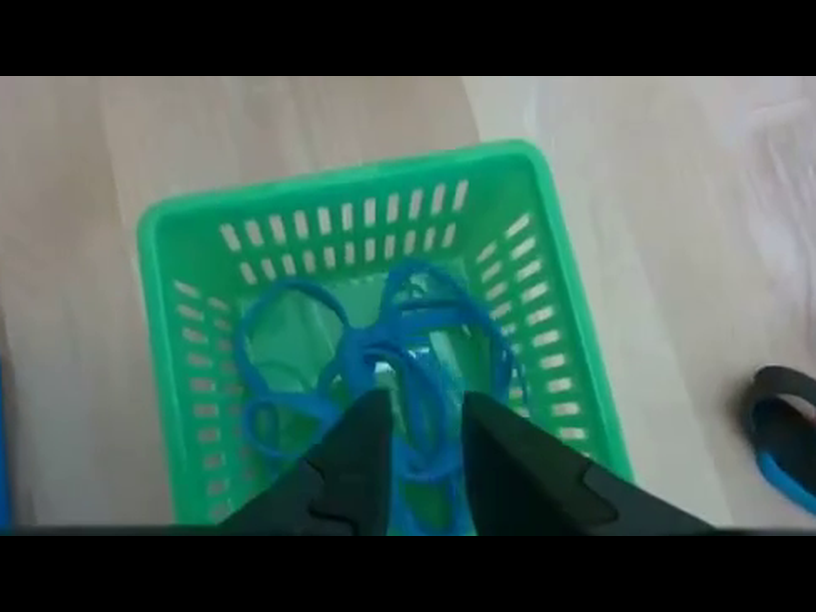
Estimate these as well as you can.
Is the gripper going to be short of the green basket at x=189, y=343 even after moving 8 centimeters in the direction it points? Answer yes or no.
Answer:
No.
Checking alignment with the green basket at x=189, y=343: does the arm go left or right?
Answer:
With the gripper as reference, the green basket at x=189, y=343 sits to the left.
